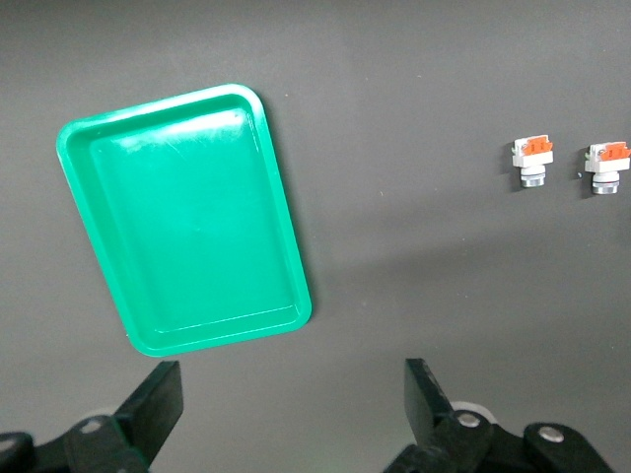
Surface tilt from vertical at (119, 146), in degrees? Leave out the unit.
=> 90
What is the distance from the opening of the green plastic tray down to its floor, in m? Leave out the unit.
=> 0.028
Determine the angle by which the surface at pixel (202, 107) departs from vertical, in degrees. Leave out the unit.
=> 31
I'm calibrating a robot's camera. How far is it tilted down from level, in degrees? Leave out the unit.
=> 76
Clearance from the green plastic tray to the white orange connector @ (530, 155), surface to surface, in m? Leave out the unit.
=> 0.294
